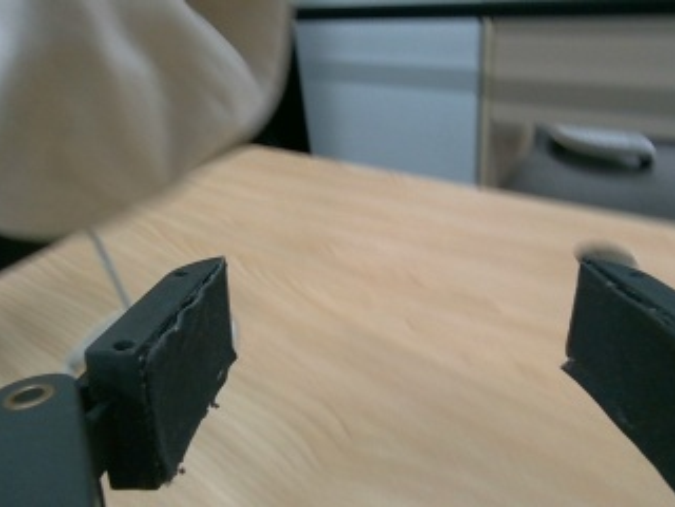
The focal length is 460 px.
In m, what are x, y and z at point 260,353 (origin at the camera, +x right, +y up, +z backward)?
(-0.060, -0.079, -0.366)

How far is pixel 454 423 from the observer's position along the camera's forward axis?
0.291 m

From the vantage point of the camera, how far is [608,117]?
1.273 m

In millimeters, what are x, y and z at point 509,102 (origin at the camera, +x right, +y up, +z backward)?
(547, 479, -1427)

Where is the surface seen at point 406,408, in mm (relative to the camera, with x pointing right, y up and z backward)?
(46, -104, -305)

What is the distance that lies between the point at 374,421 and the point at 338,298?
0.130 m

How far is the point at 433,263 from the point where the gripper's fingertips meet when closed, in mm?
330

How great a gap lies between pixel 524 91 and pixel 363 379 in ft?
4.360

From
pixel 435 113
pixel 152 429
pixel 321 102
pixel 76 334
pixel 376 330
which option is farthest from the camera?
pixel 321 102

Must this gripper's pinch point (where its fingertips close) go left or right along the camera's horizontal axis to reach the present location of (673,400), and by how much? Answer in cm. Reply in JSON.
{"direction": "right", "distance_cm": 3.8}

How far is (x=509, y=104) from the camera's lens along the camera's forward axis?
4.689 ft

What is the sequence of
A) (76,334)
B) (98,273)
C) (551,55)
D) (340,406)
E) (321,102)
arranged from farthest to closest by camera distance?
(321,102), (551,55), (98,273), (76,334), (340,406)

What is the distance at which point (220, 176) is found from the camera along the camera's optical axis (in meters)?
0.672

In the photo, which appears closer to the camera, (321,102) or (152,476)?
(152,476)

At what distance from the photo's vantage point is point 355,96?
1.599m

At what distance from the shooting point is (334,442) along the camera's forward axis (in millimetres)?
292

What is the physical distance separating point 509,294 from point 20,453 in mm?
377

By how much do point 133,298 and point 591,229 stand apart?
453 millimetres

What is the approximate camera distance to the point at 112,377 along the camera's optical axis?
0.065 metres

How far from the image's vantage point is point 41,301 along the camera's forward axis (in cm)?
46.8

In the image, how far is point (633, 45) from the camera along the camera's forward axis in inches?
45.54

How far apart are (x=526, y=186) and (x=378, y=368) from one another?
5.103 ft

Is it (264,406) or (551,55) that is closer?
(264,406)

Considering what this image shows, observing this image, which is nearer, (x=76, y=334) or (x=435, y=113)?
(x=76, y=334)

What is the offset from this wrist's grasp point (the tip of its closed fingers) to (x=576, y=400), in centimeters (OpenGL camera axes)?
(14.2, -8.9, -17.9)

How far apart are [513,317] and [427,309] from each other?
0.227 ft

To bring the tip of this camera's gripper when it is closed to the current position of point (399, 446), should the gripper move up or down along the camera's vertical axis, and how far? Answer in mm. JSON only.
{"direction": "down", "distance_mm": 114}
